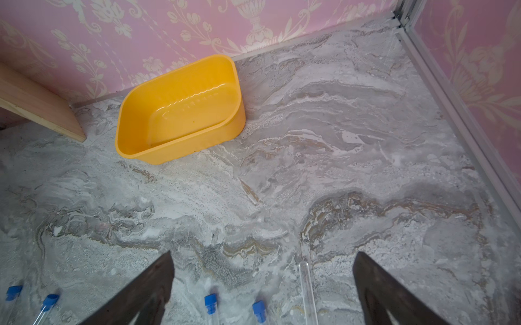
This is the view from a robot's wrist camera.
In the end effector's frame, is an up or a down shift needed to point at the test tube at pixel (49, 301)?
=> down
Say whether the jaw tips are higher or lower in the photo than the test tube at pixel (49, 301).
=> higher
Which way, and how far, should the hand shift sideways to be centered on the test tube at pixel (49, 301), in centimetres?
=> 35cm left
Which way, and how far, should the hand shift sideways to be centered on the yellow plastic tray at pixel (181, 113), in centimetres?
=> 18cm left
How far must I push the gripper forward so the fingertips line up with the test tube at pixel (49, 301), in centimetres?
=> 11cm
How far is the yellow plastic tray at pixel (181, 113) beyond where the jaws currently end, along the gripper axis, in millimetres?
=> 343mm
